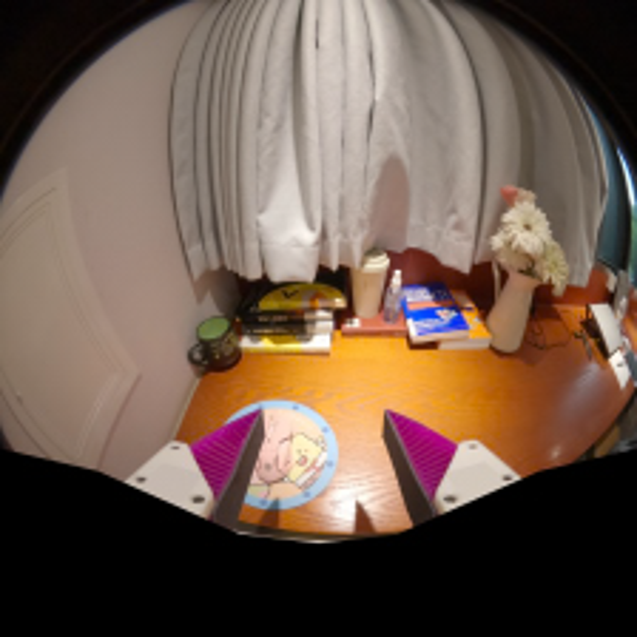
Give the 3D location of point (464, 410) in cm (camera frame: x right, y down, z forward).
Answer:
(28.4, 18.2, 39.9)

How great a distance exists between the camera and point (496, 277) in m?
0.523

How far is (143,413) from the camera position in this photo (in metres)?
0.318

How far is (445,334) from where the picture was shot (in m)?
0.505

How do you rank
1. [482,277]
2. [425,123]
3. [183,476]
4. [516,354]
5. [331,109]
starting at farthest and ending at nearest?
[482,277] > [516,354] > [425,123] > [331,109] > [183,476]

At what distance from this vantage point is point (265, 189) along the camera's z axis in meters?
0.381

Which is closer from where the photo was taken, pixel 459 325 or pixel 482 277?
pixel 459 325

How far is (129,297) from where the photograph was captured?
305 mm

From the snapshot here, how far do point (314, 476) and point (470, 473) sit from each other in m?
0.335

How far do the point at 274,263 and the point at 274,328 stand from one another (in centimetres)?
18.8

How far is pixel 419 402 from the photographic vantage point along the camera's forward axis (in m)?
0.434

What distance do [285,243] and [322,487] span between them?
40.7cm

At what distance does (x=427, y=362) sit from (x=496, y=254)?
0.935 feet

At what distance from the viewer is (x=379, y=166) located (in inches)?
14.56

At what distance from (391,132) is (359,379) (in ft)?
1.580

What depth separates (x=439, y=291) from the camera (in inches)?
24.74

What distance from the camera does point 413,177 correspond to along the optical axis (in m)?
0.496

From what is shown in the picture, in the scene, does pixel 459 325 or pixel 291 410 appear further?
pixel 459 325

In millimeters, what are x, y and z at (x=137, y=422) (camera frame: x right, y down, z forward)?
(-300, 173, 299)

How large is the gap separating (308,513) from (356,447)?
0.141 m

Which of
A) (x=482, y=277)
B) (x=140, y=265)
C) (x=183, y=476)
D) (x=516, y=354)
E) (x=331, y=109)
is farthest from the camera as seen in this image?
(x=482, y=277)

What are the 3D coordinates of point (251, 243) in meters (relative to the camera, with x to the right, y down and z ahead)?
(-0.119, -0.131, 0.415)

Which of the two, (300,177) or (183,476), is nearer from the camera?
(183,476)
